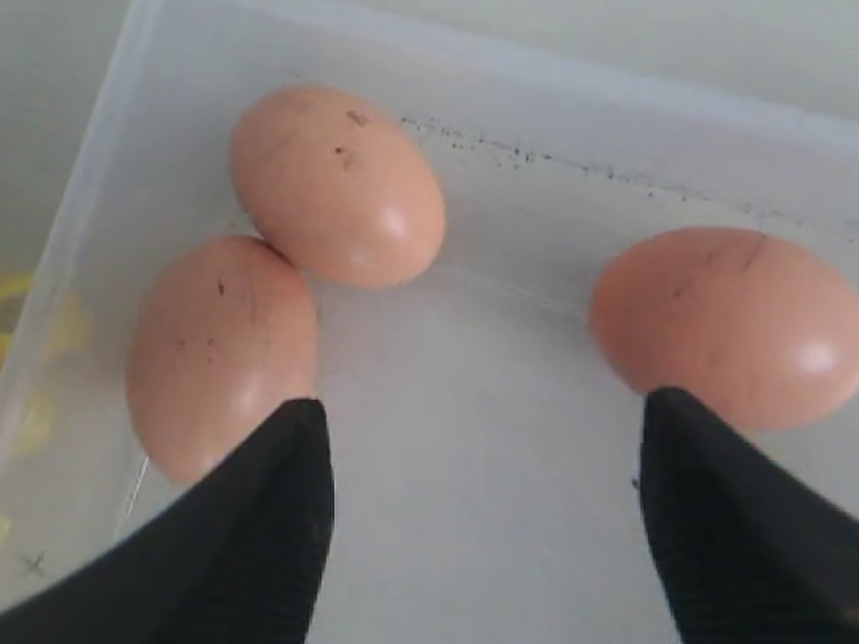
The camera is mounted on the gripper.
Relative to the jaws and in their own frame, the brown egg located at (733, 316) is 2 in to the right, 0 in up and 1 in forward.
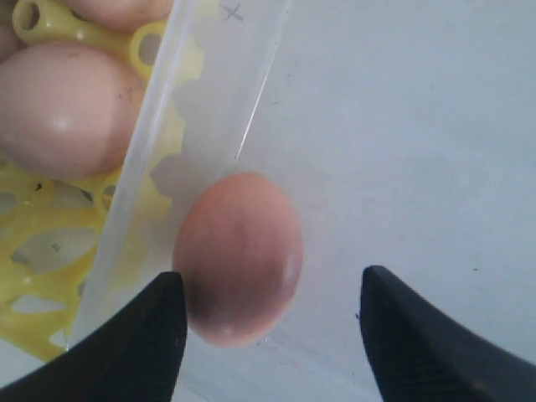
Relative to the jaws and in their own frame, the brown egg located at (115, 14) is 2 in to the left, 3 in up and 1 in forward.
